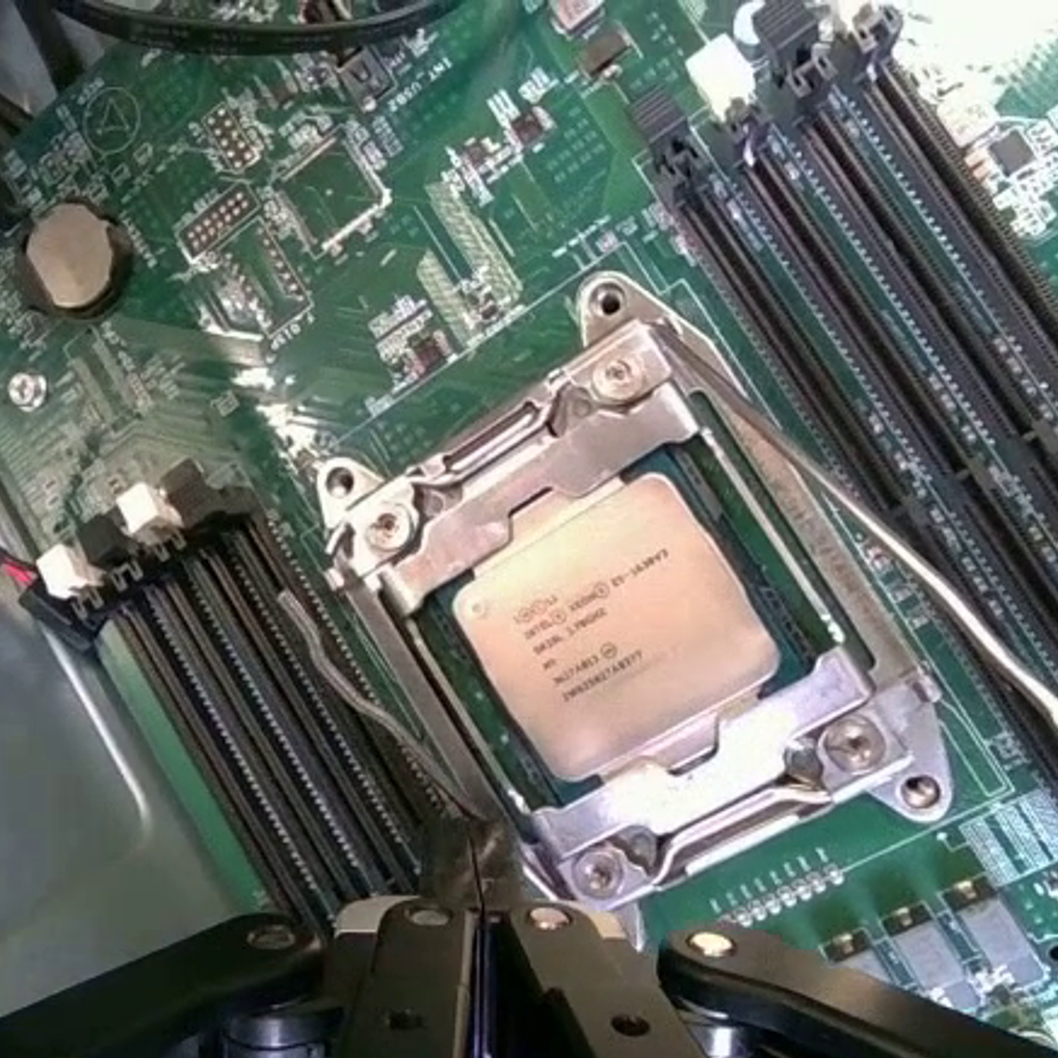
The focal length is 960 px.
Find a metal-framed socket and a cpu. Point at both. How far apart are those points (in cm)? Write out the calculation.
Metal-framed socket: pixel (420, 519), depth ≈ 16.6 cm
Cpu: pixel (621, 623), depth ≈ 15.5 cm
Offset in the image plane ≈ 3.7 cm
Depth offset = 16.6 - 15.5 = 1.1 cm
Distance = sqrt(offset in the image plane^2 + depth offset^2) = sqrt(3.7^2 + 1.1^2) = 3.9 cm
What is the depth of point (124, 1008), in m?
0.091
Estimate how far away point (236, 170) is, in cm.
17.7
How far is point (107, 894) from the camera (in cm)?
16.4
